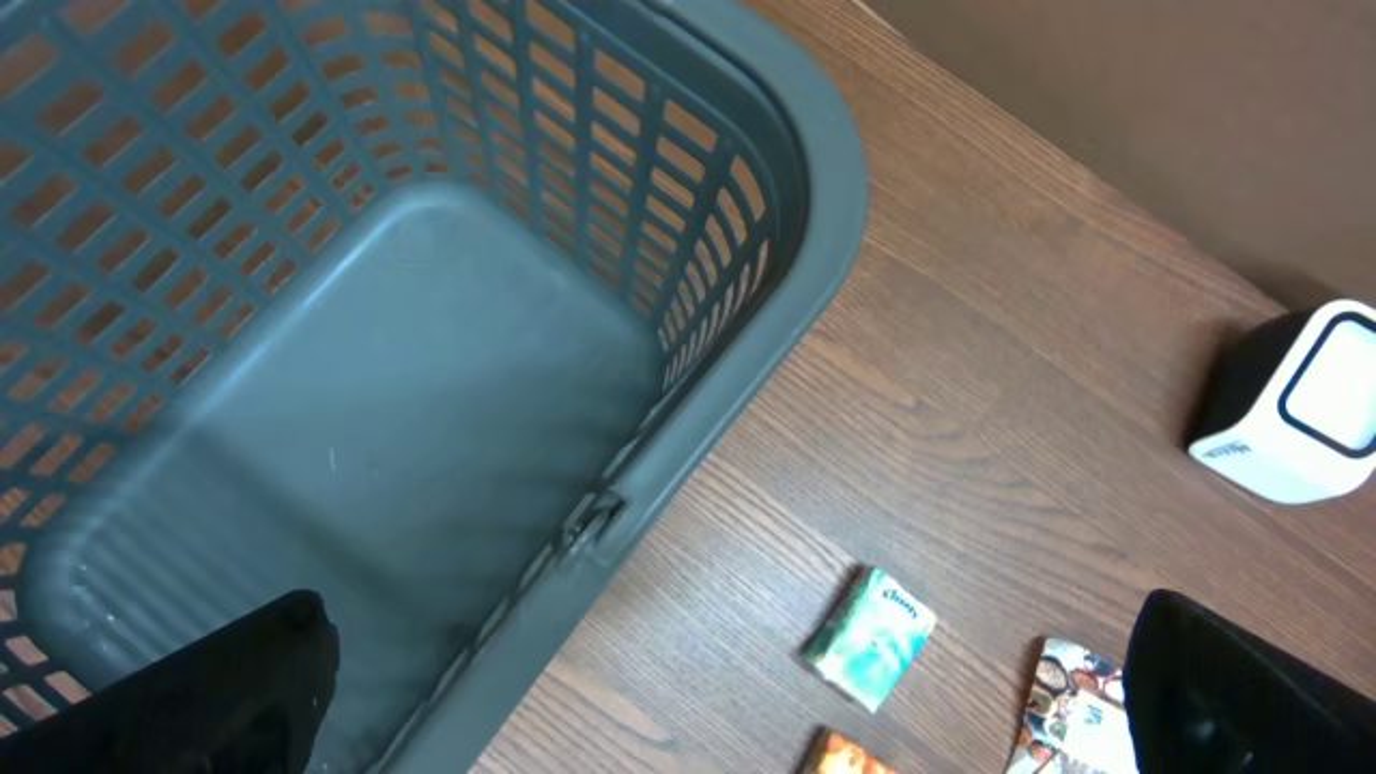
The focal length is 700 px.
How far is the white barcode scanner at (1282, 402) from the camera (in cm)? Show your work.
True span ≈ 13.3 cm
Opposite edges: (1282, 317), (1282, 502)
Apparent span = 502 - 317 = 185 px
Depth = focal length * true span / apparent span = 700 * 13.3 / 185 = 50.3 cm
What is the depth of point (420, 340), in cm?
47.0
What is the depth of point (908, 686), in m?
0.46
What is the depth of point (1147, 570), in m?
0.50
